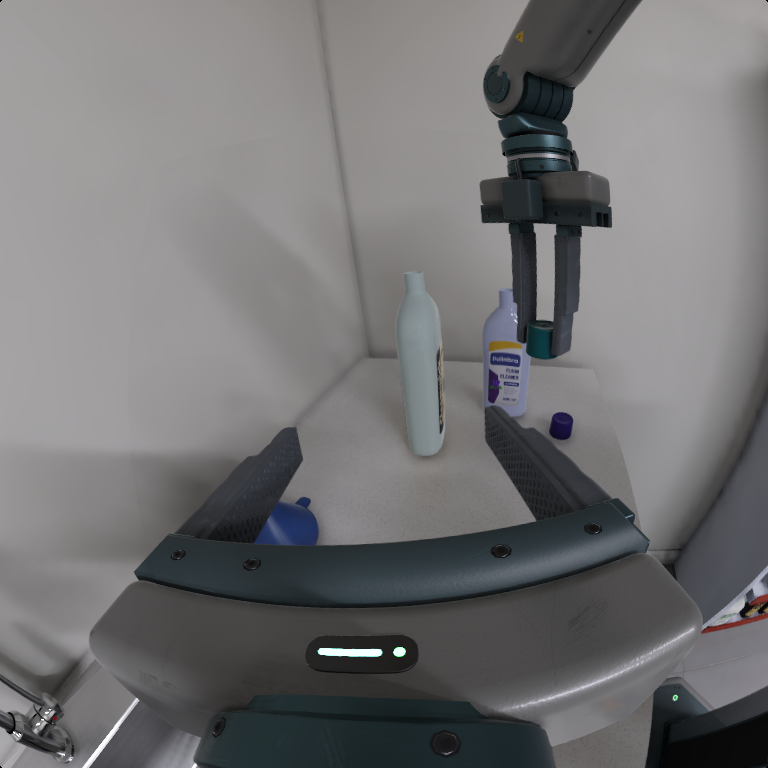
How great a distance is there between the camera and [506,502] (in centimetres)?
40.4

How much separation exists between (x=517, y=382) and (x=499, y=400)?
0.050 metres

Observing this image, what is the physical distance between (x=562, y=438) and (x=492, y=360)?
18.2cm

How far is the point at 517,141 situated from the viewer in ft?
0.696

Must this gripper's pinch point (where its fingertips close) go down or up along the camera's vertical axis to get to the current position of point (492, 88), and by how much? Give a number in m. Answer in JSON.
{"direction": "up", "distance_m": 0.300}

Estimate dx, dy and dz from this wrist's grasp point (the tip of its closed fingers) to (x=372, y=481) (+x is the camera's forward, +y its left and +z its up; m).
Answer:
(0.276, 0.022, -0.116)

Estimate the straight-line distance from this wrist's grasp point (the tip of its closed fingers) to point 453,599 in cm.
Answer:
15.2

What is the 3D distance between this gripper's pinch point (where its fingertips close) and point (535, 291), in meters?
0.234

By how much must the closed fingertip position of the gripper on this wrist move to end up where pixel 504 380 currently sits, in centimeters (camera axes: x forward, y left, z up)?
(33.7, -20.5, 3.9)

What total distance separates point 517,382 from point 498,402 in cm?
5.4

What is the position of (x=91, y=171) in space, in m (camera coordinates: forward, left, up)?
(0.213, 0.345, 0.250)

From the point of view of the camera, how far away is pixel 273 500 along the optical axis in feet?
0.501

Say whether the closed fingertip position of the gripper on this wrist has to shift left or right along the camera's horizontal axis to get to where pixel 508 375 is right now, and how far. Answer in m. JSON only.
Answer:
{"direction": "right", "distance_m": 0.210}

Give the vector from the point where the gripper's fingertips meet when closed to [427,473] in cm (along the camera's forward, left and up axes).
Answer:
(27.6, -6.2, -10.4)

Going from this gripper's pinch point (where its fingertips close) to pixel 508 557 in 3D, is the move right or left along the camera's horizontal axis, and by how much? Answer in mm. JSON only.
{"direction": "right", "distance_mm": 22}

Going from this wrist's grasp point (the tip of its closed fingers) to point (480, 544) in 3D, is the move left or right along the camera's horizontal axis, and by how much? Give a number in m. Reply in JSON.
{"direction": "right", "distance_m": 0.018}

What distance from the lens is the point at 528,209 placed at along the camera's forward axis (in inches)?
9.01

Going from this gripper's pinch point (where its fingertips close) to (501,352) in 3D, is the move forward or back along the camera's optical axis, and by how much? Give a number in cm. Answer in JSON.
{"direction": "forward", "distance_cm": 31.6}

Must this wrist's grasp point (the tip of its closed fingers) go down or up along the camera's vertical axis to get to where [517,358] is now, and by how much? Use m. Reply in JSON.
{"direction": "up", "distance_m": 0.075}

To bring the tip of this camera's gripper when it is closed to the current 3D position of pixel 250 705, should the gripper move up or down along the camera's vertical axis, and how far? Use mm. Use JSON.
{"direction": "down", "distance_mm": 17}
